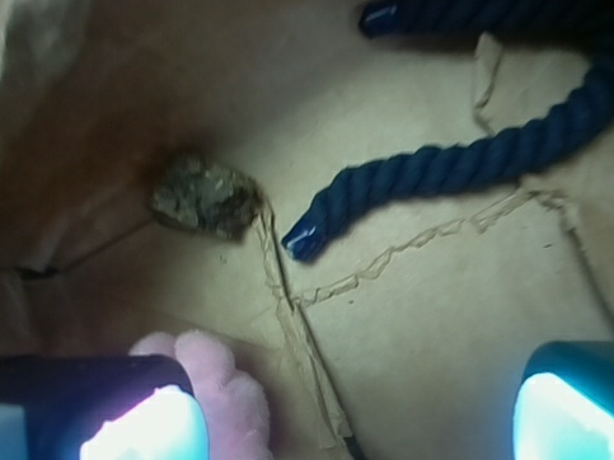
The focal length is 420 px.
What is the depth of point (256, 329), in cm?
16.3
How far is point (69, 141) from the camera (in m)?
0.133
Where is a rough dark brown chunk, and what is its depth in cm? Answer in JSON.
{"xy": [205, 192], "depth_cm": 15.0}
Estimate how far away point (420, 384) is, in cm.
15.4
